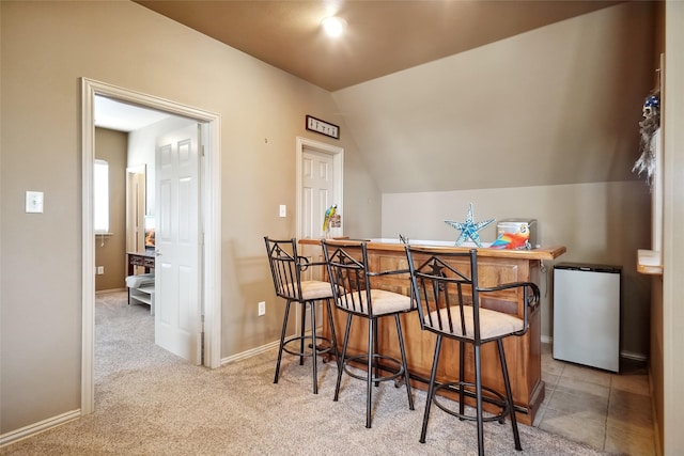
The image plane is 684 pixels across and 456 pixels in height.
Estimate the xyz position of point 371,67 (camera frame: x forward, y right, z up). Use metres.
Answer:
(3.33, 0.27, 1.49)

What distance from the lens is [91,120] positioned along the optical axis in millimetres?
2182

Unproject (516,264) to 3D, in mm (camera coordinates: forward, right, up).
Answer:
(2045, 998, -208)

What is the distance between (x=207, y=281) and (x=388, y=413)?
1688mm

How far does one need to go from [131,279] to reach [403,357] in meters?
4.04

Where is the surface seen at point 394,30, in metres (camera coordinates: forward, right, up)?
(2.68, 0.40, 1.48)

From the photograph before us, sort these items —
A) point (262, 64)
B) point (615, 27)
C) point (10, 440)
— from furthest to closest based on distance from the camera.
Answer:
point (262, 64)
point (615, 27)
point (10, 440)

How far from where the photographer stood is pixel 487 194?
3988 millimetres

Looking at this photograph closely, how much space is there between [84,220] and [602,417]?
336cm

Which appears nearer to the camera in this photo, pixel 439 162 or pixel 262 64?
pixel 262 64

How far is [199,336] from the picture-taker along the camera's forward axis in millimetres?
2906

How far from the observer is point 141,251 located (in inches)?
229

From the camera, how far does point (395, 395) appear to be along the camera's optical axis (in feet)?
7.88

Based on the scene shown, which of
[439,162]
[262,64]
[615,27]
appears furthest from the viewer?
[439,162]

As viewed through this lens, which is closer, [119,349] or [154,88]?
[154,88]

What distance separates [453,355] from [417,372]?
32cm

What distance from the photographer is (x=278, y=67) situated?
3.35m

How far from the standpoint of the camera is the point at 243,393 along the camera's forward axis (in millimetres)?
2432

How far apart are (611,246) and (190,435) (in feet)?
12.1

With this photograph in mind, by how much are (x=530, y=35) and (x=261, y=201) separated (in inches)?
98.7

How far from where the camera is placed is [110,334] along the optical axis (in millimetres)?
3705

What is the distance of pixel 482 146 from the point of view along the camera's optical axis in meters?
3.63

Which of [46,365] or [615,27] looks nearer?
[46,365]
